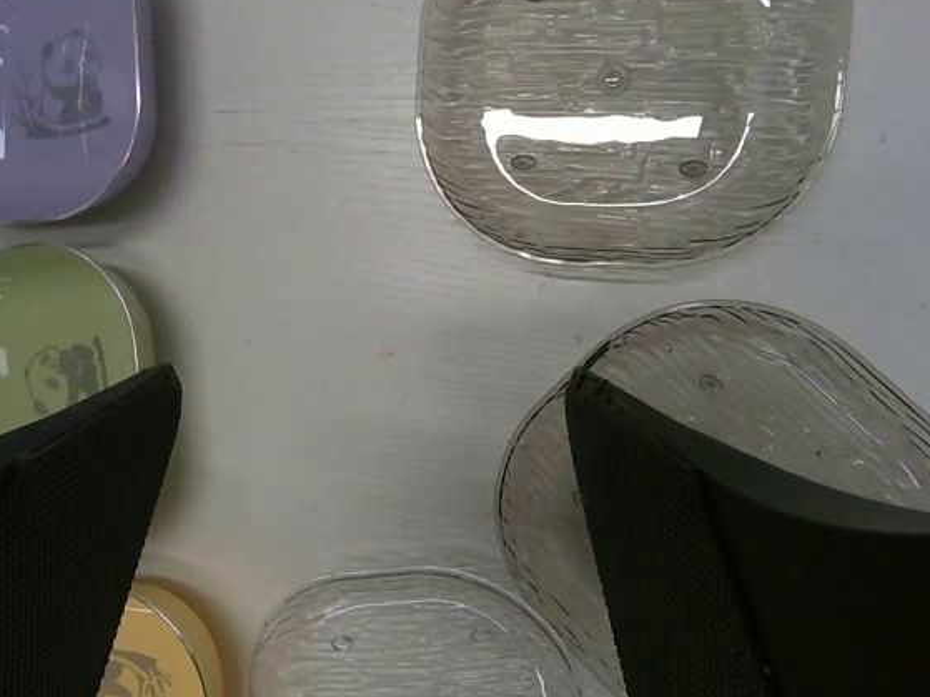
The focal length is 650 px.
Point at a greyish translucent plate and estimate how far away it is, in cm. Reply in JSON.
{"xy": [633, 59], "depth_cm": 24.3}
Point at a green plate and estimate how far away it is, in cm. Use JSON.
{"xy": [4, 336], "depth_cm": 33.2}
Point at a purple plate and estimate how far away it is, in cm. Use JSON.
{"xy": [19, 103], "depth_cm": 32.0}
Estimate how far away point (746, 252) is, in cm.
23.5
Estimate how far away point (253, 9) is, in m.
0.286
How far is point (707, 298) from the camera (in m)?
0.239
